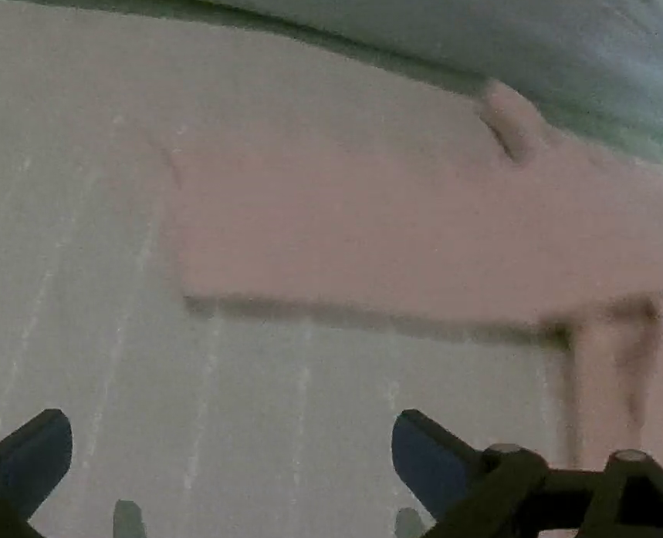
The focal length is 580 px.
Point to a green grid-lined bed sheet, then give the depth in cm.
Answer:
[48, 262], 23.2 cm

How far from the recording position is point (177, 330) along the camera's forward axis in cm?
22.9

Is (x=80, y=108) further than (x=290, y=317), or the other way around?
(x=80, y=108)

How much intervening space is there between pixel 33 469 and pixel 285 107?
10.99 inches

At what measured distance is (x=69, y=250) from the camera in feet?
0.784

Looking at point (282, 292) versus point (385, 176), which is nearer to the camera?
point (282, 292)

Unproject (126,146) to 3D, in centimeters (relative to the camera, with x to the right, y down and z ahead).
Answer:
(-10.8, -6.6, 28.8)

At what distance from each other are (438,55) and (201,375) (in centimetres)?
29.8

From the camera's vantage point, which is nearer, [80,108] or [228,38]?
[80,108]

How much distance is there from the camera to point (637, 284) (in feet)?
0.859

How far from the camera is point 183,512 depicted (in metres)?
0.184

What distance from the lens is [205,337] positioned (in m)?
0.230

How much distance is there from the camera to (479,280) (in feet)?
0.940

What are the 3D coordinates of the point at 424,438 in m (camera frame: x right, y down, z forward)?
(0.020, 0.035, 0.117)

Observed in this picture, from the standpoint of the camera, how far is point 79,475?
0.597ft

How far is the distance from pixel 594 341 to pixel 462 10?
0.774 ft

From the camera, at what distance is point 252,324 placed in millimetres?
239

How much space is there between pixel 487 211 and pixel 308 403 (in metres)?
0.164
